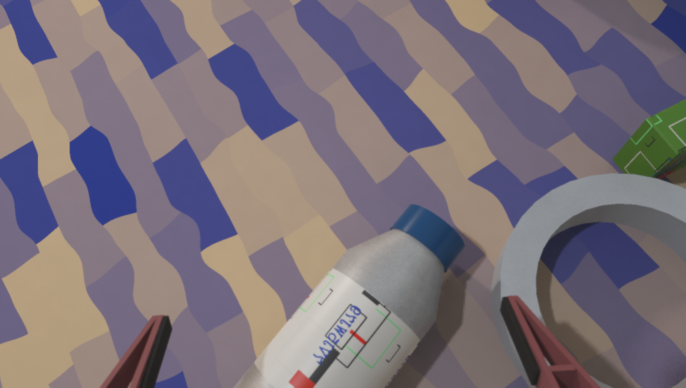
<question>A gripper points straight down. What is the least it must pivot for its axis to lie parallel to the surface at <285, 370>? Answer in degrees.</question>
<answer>72°</answer>
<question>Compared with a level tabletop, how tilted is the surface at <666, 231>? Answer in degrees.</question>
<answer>90°</answer>
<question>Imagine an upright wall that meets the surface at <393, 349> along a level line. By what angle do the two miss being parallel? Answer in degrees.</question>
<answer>39°</answer>
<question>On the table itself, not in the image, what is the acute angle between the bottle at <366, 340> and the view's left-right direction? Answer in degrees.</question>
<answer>50°</answer>
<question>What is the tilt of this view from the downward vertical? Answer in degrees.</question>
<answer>23°</answer>
